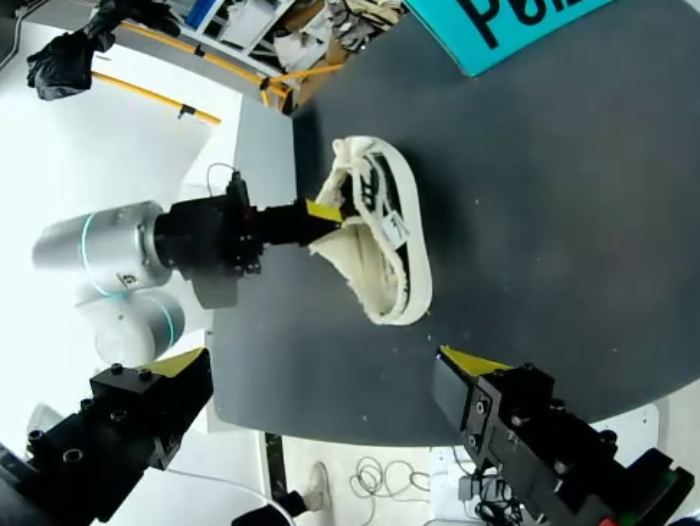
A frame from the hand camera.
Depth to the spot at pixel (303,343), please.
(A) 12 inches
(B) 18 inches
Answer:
(B) 18 inches
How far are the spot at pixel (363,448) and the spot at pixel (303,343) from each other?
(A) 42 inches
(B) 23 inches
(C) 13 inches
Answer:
(A) 42 inches
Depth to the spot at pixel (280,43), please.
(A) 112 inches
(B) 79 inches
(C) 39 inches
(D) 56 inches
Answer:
(B) 79 inches
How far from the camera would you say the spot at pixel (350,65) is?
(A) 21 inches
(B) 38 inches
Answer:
(A) 21 inches
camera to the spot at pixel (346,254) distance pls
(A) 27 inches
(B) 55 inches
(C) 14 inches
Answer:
(C) 14 inches
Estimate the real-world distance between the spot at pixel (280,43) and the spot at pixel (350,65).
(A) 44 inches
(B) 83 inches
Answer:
(B) 83 inches
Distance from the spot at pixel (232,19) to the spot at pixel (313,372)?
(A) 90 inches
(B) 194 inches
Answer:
(A) 90 inches
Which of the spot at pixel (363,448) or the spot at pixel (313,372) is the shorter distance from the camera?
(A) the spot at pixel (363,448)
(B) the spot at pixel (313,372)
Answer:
(B) the spot at pixel (313,372)
